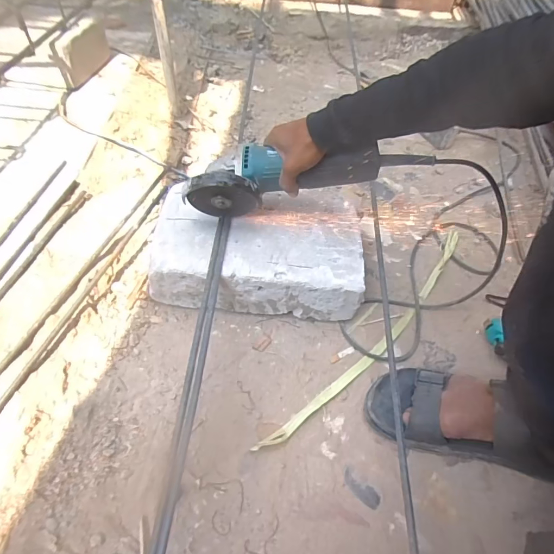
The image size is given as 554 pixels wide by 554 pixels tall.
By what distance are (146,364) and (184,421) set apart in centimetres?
16.4

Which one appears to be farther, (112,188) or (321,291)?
(112,188)

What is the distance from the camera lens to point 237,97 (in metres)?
1.07

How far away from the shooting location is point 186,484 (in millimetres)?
454

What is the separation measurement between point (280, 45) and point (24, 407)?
1.29 metres

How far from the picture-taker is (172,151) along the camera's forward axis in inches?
33.46

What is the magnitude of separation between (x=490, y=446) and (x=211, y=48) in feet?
4.28

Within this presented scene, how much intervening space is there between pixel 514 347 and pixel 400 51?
49.85 inches

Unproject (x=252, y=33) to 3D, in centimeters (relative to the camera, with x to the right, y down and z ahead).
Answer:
(-8.2, -83.0, 129.2)

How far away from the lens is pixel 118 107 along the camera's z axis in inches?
34.69

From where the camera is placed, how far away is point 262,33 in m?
1.30

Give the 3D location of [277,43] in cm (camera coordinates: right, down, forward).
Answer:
(0.3, -79.0, 128.5)

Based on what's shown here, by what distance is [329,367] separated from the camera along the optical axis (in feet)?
1.84

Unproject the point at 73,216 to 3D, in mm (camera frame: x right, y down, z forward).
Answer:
(-355, -106, 662)

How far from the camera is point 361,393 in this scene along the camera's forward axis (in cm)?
53.8

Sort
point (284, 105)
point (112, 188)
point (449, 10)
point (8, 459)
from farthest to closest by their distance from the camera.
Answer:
point (449, 10), point (284, 105), point (112, 188), point (8, 459)

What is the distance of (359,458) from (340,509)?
6.5 cm

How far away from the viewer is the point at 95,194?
712 mm

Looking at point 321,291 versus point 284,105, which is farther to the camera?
point 284,105

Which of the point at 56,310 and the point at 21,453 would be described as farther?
the point at 56,310

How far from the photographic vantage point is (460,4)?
1392 mm

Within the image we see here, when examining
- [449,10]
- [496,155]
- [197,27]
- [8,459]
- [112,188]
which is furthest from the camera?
[449,10]

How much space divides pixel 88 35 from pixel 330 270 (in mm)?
881
